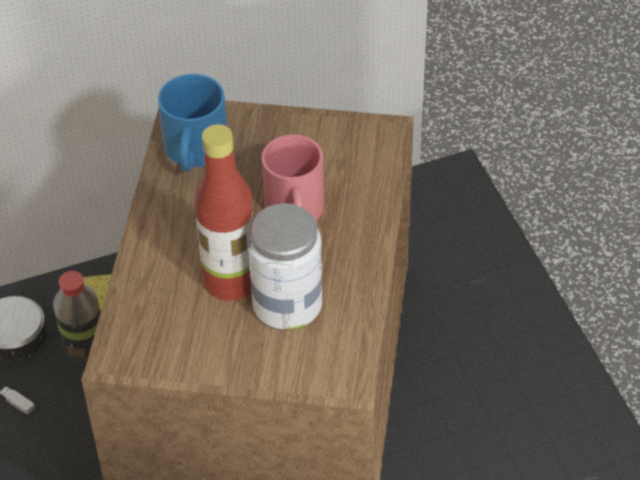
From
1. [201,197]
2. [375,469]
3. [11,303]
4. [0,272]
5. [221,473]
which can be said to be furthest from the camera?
[0,272]

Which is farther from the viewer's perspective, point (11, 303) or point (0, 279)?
point (0, 279)

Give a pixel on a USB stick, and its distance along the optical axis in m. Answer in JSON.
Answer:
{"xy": [17, 400], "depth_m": 2.033}

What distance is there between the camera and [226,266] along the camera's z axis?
1.731 meters

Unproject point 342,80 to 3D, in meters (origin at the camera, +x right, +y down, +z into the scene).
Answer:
(0.034, -0.238, 2.410)

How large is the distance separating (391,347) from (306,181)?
366mm

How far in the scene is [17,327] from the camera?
2075mm

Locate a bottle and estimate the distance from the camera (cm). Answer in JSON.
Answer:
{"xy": [76, 316], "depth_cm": 200.5}

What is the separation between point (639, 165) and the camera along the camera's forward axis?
10.491 feet

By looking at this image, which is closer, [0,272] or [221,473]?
[221,473]

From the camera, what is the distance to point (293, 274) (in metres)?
1.673

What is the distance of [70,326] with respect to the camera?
2.019 meters

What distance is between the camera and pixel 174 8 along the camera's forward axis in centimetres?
218.7

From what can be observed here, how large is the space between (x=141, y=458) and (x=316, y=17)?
76.5cm

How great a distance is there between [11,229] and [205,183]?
0.803 meters

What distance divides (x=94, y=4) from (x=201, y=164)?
35.5cm

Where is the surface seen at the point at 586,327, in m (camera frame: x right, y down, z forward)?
(0.485, 0.159, 2.942)

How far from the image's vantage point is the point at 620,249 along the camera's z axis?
3.059 m

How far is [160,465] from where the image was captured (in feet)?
5.973
